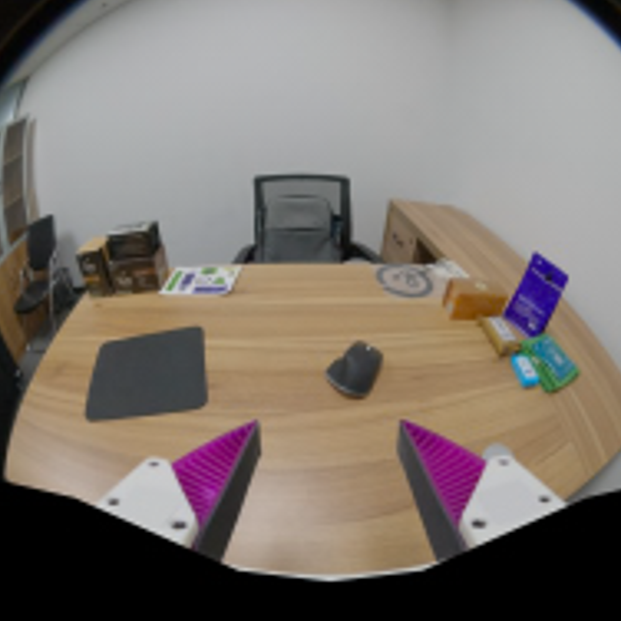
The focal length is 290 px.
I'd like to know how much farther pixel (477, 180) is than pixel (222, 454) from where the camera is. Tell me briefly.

1.17 m behind.

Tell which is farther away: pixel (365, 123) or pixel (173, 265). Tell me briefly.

Looks like pixel (173, 265).

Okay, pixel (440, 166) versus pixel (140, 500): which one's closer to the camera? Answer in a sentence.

It's pixel (140, 500).

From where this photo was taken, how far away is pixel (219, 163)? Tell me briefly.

Around 1.57 m.

